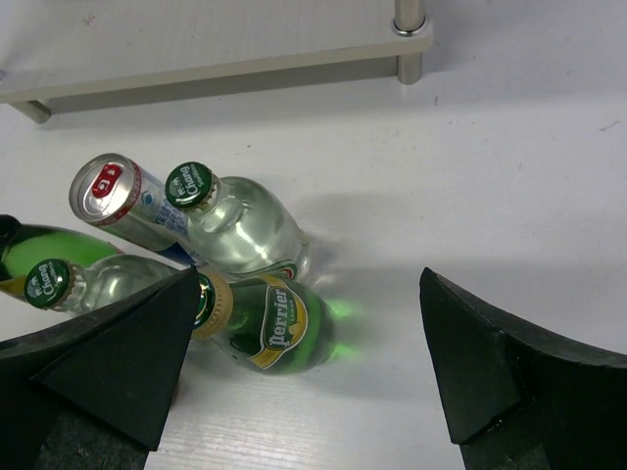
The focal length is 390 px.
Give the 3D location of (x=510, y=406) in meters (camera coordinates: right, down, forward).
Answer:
(0.038, 0.035, 0.077)

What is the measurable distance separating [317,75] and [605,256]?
31.8 cm

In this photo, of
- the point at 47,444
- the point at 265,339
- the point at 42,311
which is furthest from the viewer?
the point at 42,311

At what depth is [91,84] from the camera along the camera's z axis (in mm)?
402

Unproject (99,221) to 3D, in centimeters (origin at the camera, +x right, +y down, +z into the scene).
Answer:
(-14.7, -0.7, 25.4)

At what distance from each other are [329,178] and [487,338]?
29.8 centimetres

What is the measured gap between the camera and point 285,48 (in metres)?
0.354

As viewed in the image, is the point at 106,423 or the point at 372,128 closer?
the point at 106,423

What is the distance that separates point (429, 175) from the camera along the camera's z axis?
0.353 meters

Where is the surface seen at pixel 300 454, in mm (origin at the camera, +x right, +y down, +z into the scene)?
(-17, 176, 303)

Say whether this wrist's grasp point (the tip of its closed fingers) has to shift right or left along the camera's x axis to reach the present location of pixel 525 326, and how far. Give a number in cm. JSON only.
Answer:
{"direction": "right", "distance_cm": 5.4}

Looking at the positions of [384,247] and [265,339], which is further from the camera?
[384,247]

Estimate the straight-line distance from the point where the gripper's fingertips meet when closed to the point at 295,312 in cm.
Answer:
8.2

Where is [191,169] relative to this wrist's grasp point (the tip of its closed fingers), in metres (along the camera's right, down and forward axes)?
(-0.064, -0.052, 0.054)

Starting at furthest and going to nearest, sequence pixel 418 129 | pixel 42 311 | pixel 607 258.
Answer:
pixel 42 311, pixel 418 129, pixel 607 258

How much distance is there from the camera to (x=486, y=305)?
0.346 ft

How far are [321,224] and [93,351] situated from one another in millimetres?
285

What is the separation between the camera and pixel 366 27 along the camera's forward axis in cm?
34.1

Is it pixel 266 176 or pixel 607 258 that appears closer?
pixel 607 258

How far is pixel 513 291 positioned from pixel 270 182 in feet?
0.790

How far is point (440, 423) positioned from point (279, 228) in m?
0.191

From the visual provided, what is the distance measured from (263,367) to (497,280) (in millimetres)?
201

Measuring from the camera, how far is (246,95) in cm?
42.9

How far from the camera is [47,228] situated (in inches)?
11.68

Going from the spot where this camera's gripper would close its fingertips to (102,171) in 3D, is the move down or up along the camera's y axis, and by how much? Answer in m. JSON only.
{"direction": "up", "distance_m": 0.061}

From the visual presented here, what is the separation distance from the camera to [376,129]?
38.1cm

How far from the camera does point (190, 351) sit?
349 mm
